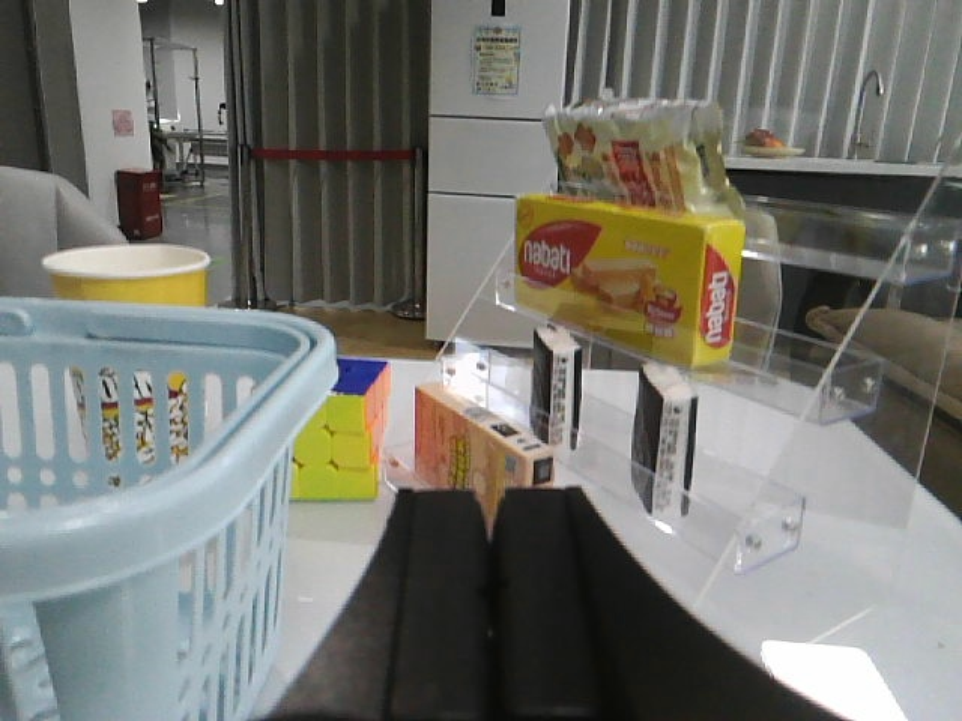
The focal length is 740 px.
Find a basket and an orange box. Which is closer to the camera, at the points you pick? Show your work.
Basket: at (145, 499), depth ≈ 21.0 cm
Orange box: at (642, 278), depth ≈ 49.4 cm
Compare the depths: 21.0 < 49.4
Closer: basket
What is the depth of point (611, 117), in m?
0.53
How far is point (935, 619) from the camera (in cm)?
47.5
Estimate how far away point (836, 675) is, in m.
0.42
